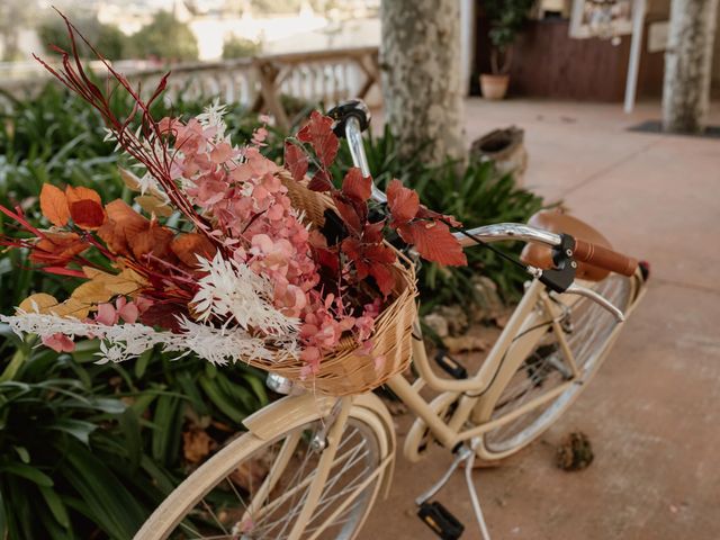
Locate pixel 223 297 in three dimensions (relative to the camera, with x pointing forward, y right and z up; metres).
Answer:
(0.88, -0.18, -0.04)

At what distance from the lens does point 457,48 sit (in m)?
3.76

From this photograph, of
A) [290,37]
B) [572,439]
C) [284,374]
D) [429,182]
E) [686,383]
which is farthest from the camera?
[290,37]

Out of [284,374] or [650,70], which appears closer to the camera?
[284,374]

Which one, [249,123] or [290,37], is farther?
[290,37]

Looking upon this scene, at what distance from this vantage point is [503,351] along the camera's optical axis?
6.48ft

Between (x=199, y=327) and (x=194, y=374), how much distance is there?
143 cm

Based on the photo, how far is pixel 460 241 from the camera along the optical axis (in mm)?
1295

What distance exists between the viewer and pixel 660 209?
15.8ft

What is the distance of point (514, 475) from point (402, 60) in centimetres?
236

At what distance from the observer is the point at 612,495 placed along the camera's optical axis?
2.20 metres

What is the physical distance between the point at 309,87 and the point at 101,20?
994 cm

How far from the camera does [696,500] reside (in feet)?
7.10

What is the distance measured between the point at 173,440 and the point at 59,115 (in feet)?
10.9

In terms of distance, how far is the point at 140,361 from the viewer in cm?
219

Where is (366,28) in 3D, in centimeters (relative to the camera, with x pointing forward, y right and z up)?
(1190, 11, 425)

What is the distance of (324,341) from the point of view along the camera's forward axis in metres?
1.01

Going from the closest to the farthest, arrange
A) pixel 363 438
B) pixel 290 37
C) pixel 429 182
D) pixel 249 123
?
1. pixel 363 438
2. pixel 429 182
3. pixel 249 123
4. pixel 290 37

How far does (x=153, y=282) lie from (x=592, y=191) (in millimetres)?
4759

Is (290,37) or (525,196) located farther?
(290,37)

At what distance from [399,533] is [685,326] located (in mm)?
1893

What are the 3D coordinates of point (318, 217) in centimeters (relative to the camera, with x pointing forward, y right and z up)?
(129, -8, 10)

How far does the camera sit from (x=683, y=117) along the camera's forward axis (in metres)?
7.00
